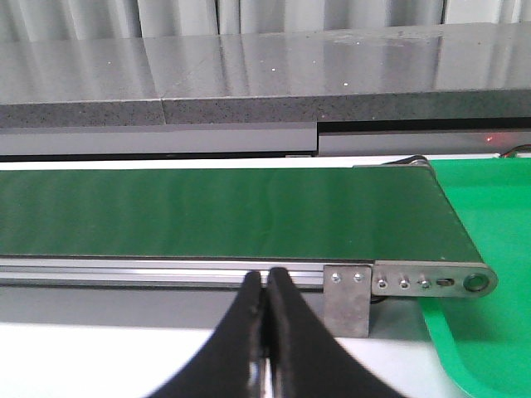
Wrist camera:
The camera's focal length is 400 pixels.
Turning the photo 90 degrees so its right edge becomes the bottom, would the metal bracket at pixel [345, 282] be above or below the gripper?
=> below
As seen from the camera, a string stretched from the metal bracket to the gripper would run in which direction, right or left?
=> left
